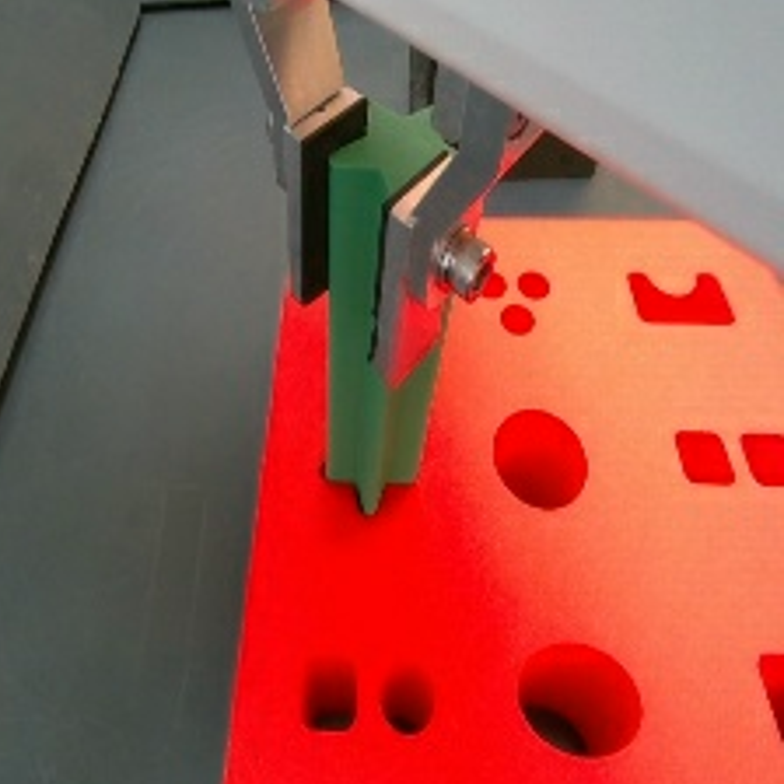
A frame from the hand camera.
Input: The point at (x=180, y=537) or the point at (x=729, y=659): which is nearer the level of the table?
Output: point at (x=180, y=537)
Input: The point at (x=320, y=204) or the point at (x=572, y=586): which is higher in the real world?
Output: point at (x=320, y=204)
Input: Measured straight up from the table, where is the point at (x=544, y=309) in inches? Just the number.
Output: 1.9
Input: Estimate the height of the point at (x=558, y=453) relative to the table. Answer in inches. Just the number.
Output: 1.4
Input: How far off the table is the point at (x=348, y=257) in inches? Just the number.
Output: 5.4
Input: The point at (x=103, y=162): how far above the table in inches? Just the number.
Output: 0.0
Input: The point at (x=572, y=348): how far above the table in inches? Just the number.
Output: 1.9
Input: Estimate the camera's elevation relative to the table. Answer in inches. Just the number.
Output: 9.2
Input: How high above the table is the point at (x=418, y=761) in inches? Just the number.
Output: 2.0
